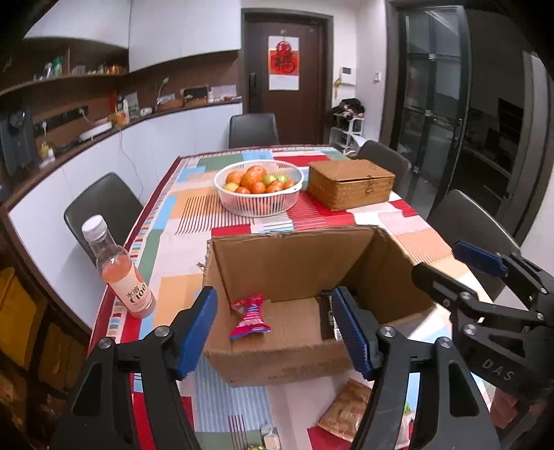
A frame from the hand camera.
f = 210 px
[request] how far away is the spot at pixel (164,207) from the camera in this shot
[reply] 60.8 cm
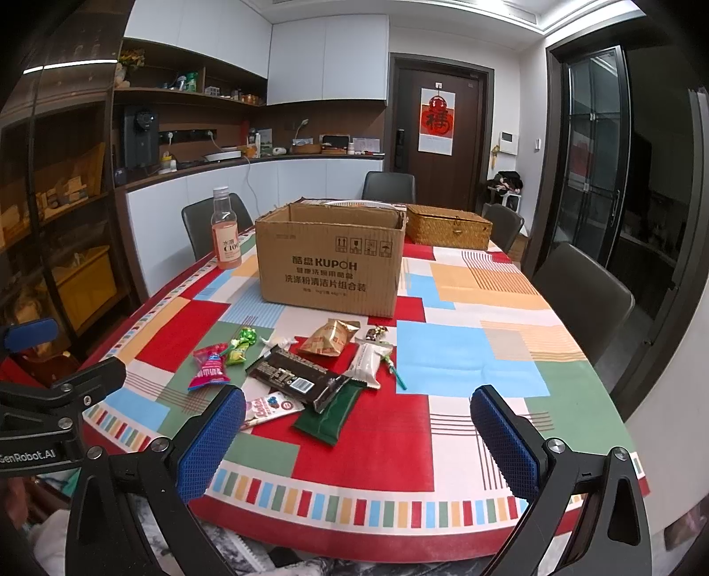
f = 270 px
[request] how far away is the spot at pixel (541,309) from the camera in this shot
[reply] 49.3 cm
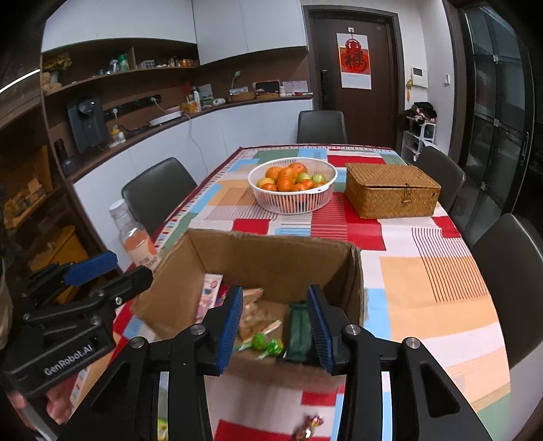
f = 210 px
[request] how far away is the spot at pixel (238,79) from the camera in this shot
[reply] 173.4 cm
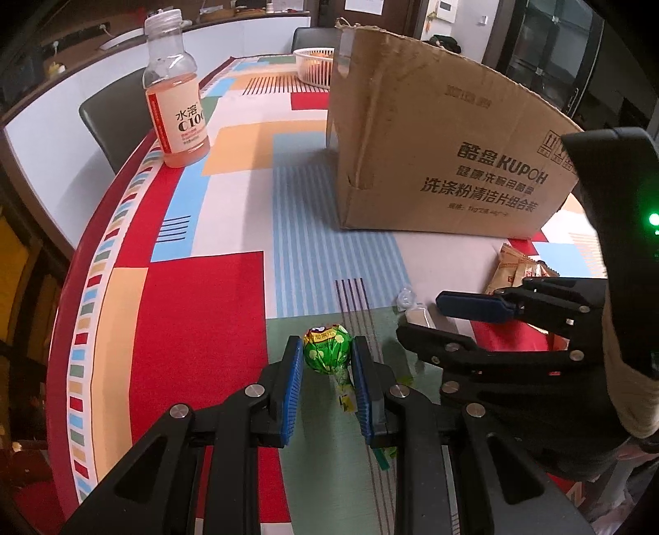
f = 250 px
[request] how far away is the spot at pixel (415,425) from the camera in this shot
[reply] 6.3 cm
